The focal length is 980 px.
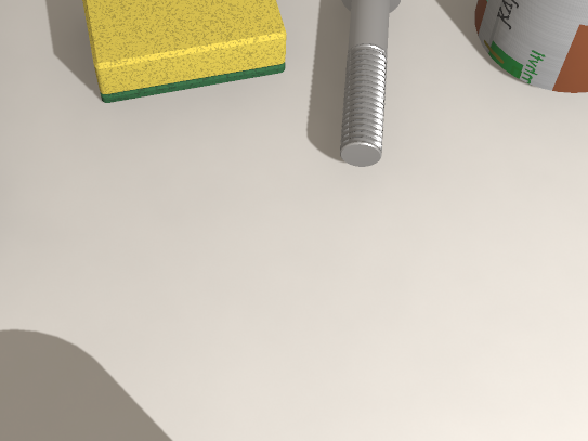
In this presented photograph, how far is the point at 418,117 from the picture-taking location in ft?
1.59

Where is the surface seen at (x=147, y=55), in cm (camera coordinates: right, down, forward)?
(-6.9, -7.8, 46.3)

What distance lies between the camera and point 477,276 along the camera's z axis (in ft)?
1.45

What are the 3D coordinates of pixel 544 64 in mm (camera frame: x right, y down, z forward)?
(120, -75, 476)

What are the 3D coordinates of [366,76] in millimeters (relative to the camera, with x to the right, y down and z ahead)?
(34, -68, 466)

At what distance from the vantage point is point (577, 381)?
41.7 cm

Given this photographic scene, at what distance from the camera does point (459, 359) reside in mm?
421

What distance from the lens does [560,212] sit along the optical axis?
46.0 cm

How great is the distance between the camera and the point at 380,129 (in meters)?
0.46

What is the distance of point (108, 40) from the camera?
0.47 m

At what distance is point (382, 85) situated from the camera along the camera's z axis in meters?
0.47

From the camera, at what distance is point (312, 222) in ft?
1.49

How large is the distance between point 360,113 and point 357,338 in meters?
0.11
